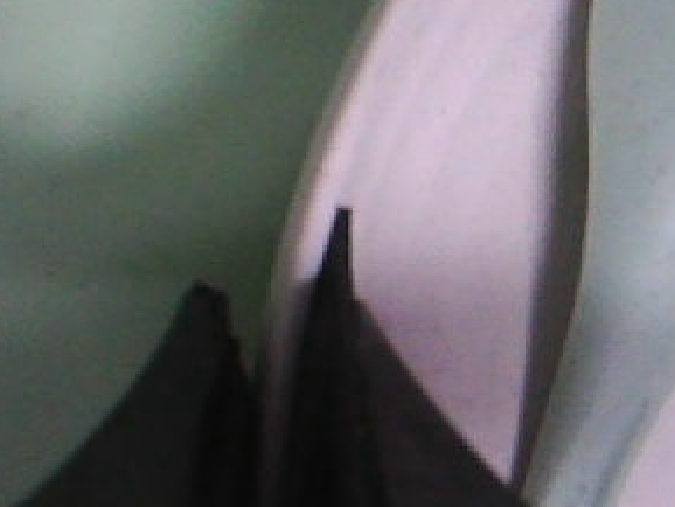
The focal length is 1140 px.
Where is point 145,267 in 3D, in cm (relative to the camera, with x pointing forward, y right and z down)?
(14.5, -2.4, 0.2)

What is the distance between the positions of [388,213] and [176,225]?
2.7 cm

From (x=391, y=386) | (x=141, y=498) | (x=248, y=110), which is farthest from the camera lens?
(x=248, y=110)

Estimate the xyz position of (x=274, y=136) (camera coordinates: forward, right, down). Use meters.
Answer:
(0.155, -0.009, -0.016)

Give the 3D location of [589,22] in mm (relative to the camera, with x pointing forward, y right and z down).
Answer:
(161, 36, -33)

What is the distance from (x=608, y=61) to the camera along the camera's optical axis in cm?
16.3

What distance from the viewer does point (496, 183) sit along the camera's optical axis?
16.2 cm

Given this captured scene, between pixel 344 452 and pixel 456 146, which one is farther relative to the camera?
pixel 456 146

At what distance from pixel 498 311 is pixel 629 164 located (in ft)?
0.095

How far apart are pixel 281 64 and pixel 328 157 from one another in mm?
34

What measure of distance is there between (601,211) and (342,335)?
7.3 centimetres

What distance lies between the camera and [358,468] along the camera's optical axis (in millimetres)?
91

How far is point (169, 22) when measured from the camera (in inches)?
5.69

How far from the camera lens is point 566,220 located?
0.563ft

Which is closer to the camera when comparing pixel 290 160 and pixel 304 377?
pixel 304 377

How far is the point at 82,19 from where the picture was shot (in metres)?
0.138

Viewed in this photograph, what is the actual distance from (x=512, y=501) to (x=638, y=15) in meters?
0.097

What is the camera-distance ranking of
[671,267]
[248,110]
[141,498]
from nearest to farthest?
[141,498] → [248,110] → [671,267]

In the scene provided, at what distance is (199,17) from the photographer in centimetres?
14.7

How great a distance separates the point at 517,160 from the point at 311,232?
0.050 m

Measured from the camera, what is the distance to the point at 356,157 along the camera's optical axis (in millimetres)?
133

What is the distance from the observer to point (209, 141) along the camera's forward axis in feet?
0.489
